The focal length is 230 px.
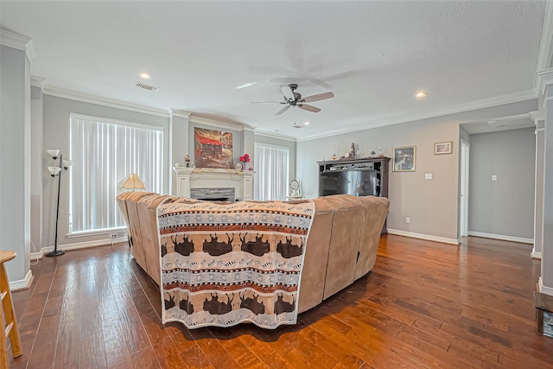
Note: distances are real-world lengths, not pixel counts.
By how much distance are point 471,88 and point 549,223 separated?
7.17ft

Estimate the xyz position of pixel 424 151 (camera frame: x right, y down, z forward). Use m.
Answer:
(3.05, -0.68, 4.78)

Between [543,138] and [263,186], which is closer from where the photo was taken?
[543,138]

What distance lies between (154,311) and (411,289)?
2.55m

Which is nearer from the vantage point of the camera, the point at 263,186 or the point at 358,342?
the point at 358,342

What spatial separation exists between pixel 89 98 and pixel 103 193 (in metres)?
1.62

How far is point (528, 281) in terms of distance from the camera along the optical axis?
2.73 m

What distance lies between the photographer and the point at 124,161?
14.3 ft

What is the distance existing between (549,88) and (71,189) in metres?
6.47

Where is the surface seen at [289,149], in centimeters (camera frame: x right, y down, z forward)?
(43, -110, 741)

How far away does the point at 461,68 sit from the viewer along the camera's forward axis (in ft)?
9.55

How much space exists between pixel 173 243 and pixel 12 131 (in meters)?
2.30

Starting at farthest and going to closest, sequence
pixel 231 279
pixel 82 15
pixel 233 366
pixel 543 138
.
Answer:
pixel 543 138, pixel 82 15, pixel 231 279, pixel 233 366

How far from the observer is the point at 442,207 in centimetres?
452

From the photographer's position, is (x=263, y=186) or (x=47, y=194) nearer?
(x=47, y=194)

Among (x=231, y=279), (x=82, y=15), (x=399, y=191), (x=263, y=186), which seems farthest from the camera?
(x=263, y=186)

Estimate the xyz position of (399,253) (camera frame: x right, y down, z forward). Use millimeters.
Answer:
(2002, 1124, 3775)

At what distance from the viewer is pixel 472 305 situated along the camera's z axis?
217cm

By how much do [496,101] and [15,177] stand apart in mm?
6772

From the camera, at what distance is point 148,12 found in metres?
2.00

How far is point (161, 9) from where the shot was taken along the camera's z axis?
196cm

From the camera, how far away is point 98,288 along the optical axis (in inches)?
97.0

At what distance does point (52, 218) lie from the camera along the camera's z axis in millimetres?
3654
